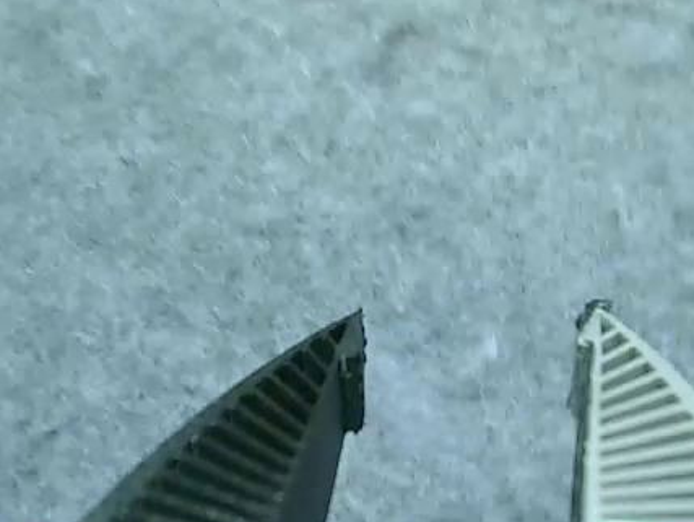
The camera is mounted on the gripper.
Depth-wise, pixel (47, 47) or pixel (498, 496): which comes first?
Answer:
Pixel (498, 496) is closest.
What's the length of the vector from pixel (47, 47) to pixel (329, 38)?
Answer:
0.081 meters
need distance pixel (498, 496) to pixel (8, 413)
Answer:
Looks like 0.131 meters.
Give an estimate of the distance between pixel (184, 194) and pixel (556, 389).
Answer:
approx 0.106 meters
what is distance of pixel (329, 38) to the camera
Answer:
Pixel (329, 38) sits about 0.187 meters away.
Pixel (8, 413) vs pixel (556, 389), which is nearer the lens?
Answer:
Should be pixel (556, 389).
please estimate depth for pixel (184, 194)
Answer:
It's about 0.196 meters away.
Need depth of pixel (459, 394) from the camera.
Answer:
Close to 0.175 meters.
